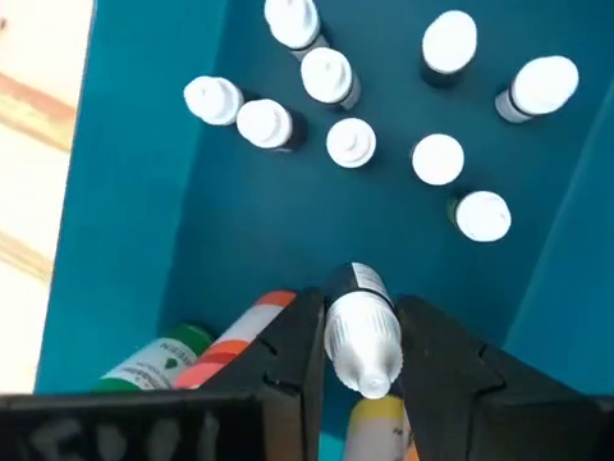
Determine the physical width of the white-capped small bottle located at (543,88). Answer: ~0.7 in
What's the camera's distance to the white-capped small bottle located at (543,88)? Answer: ~5.2 in
